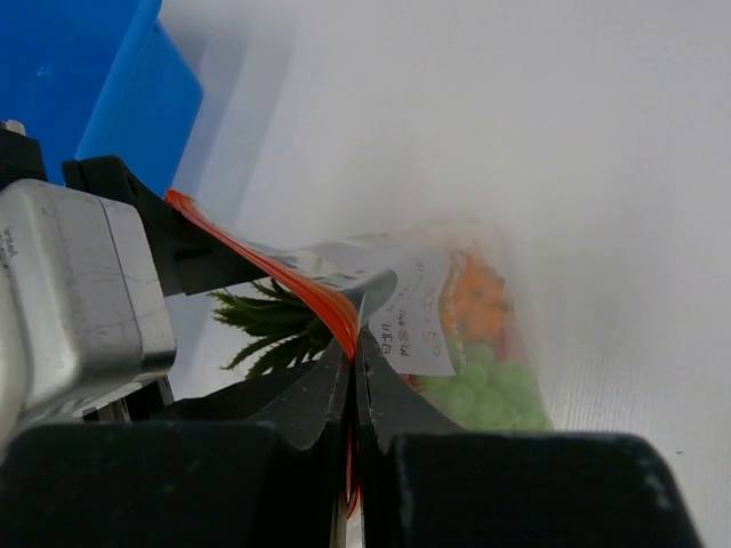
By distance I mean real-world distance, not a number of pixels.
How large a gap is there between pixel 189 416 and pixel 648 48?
0.47 meters

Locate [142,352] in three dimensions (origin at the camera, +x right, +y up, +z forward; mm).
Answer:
(-48, -16, 95)

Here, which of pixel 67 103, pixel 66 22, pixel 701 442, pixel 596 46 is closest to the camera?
pixel 701 442

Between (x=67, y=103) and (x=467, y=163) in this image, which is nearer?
(x=467, y=163)

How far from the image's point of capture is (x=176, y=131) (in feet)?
1.50

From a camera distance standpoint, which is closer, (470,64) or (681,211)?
(681,211)

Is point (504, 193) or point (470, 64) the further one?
point (470, 64)

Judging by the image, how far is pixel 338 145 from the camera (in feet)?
1.44

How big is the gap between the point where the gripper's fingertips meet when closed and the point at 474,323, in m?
0.22

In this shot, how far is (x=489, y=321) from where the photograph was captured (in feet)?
1.16

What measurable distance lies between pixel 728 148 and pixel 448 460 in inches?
17.63

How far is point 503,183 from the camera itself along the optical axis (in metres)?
0.39

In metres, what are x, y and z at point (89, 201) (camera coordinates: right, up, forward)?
(-0.059, 0.016, 0.095)

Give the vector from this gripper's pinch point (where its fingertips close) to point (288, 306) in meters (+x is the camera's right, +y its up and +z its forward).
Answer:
(-0.042, 0.003, 0.116)

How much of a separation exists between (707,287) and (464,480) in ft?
1.31

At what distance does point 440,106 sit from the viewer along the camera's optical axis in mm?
424

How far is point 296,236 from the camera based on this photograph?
0.43 meters

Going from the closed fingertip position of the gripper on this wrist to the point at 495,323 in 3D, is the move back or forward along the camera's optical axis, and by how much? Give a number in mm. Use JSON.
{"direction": "forward", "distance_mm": 206}

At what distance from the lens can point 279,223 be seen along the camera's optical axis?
1.429 feet

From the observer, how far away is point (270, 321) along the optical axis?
0.872 ft

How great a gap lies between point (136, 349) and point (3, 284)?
0.03m

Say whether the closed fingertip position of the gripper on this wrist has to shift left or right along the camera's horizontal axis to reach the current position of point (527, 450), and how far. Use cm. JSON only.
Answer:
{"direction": "right", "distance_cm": 1.6}

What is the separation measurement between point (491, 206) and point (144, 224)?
30.1 centimetres

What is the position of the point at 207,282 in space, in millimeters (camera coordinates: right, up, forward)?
(-82, -2, 231)

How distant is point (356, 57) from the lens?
458mm

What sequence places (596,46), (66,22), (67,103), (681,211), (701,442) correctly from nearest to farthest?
(701,442) < (681,211) < (596,46) < (66,22) < (67,103)
